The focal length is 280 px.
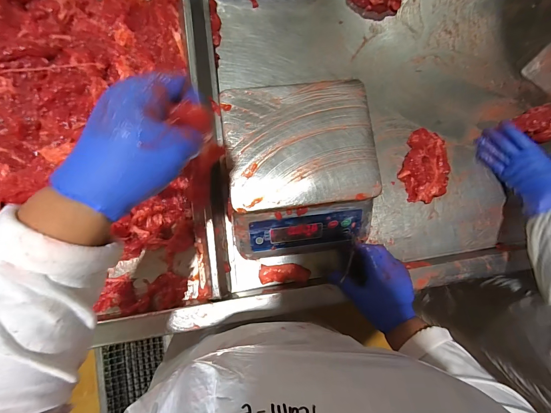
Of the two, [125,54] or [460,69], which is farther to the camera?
[460,69]

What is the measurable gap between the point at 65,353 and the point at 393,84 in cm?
64.8

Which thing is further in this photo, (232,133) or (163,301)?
(163,301)

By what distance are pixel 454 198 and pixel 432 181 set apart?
0.222 feet

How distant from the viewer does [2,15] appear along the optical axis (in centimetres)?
46.1

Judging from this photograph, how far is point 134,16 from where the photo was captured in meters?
0.53

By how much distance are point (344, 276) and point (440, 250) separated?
0.736ft

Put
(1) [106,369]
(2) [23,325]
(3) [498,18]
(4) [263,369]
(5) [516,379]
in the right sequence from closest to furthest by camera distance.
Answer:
(2) [23,325], (4) [263,369], (5) [516,379], (3) [498,18], (1) [106,369]

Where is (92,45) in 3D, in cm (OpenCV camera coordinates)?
(-31.9, -28.1, 49.1)

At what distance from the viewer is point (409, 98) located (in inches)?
22.39

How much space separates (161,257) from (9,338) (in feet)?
1.05

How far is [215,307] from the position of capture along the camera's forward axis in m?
0.46

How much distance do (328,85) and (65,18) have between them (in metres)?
0.49

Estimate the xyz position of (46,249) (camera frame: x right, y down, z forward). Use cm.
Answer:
(-14.7, 2.7, 18.1)

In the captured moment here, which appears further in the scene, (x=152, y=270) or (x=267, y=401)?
(x=152, y=270)

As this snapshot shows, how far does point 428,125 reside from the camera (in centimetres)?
56.6

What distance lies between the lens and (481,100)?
0.58 meters

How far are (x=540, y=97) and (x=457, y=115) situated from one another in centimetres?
19.2

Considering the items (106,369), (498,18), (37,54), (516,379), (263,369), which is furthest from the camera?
(106,369)

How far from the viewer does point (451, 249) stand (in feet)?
1.77

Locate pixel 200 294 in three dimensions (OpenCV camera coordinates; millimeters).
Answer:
(-131, 153, 488)

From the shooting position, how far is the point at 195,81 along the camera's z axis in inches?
18.75

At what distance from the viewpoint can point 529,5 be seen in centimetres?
61.5
